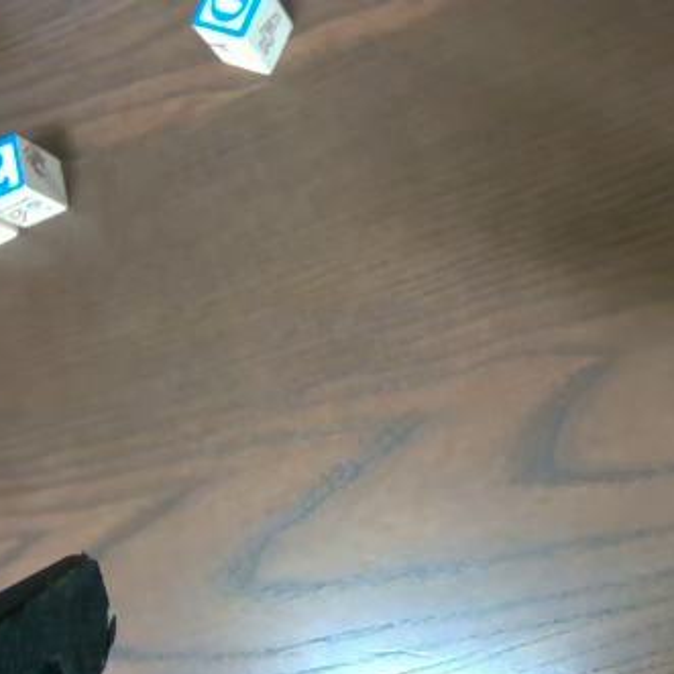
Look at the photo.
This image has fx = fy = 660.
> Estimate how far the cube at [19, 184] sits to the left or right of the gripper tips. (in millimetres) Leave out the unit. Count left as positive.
189
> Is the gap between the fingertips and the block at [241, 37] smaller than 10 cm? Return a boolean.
false
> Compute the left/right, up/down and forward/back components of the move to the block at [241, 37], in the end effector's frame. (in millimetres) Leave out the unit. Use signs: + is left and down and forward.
82, -82, 259
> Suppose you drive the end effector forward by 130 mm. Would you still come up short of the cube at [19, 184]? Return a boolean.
true
